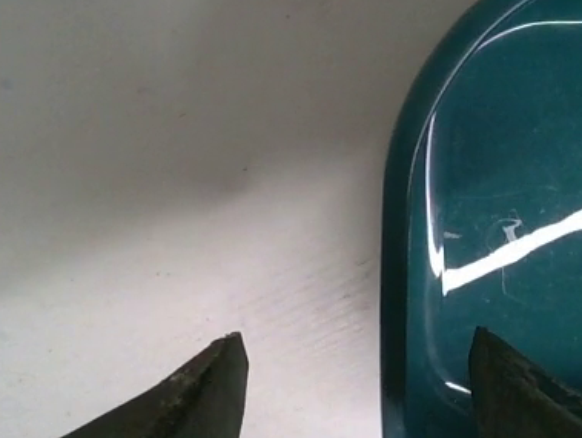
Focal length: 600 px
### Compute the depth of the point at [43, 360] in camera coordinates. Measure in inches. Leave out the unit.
8.4

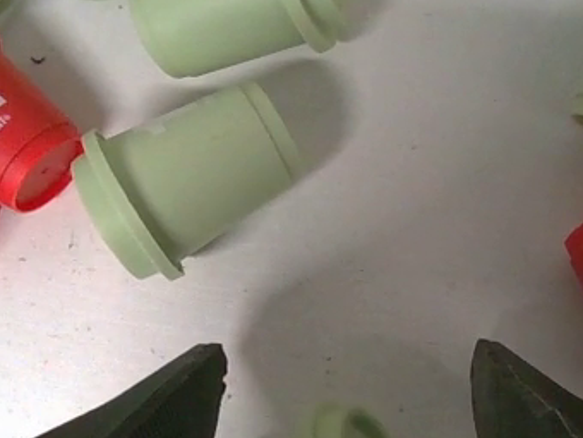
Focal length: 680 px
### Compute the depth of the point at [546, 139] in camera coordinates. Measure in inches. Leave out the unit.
6.0

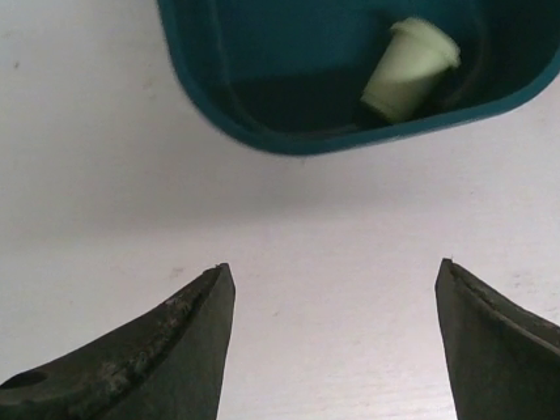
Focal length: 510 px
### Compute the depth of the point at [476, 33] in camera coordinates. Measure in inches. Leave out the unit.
10.0

